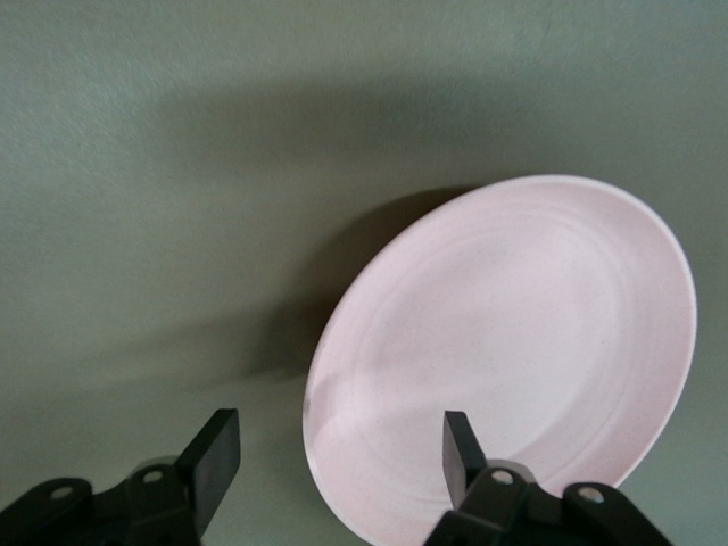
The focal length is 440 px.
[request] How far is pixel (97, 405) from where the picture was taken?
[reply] 186 millimetres, roughly.
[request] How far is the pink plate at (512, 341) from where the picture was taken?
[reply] 223 millimetres, roughly.
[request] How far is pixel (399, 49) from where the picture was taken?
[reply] 170 millimetres, roughly.
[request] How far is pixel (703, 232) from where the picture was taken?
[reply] 237 millimetres, roughly.
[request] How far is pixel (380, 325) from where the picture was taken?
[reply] 200 millimetres, roughly.
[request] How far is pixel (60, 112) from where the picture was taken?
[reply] 150 millimetres, roughly.
